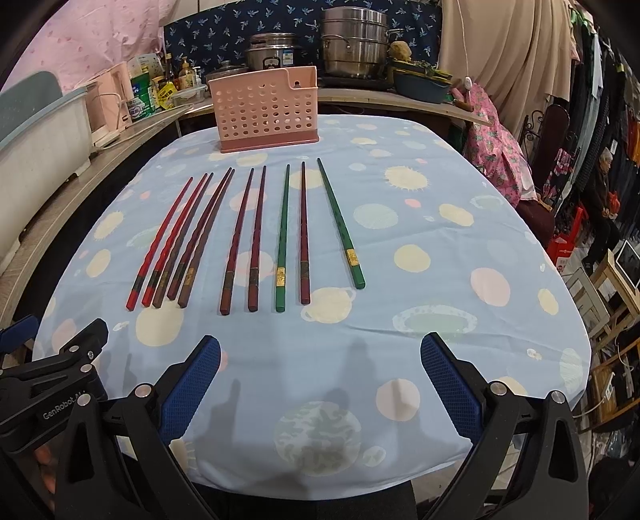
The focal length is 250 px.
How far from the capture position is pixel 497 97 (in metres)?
0.855

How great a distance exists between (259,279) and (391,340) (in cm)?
11.8

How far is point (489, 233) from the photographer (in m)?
0.246

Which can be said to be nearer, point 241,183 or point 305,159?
point 241,183

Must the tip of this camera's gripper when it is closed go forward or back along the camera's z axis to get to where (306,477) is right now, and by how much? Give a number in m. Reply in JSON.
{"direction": "back", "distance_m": 0.022}

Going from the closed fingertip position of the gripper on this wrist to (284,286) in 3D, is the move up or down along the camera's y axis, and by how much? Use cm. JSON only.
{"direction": "up", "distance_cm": 2.2}

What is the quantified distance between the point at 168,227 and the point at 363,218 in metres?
0.235

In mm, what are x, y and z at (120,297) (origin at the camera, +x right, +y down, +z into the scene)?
(-208, 29, 192)

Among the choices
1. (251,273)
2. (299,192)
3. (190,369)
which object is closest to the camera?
(190,369)

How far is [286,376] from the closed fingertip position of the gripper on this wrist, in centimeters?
4.9

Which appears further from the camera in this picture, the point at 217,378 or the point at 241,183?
the point at 241,183

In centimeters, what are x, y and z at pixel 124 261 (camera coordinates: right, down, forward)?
(-23.4, -0.9, 22.5)

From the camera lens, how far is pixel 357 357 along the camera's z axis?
0.530 ft

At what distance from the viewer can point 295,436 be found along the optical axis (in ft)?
0.413

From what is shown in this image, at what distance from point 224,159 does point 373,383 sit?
40.2 centimetres

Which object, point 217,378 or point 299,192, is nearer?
point 217,378

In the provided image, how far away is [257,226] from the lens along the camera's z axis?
0.249 metres

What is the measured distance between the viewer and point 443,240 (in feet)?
0.776

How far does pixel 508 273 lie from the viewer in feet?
0.679

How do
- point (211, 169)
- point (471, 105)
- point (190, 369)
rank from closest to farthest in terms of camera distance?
point (190, 369), point (211, 169), point (471, 105)

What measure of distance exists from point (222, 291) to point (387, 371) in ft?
0.482

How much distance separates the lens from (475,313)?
0.179 metres

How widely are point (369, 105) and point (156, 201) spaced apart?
0.705 m

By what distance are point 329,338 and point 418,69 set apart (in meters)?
0.920

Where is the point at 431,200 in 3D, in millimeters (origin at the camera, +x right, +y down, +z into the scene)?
(139, -87, 285)

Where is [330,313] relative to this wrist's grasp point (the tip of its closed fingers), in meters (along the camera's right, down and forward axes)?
(0.006, -0.003, 0.056)

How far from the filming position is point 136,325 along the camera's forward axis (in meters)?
0.173
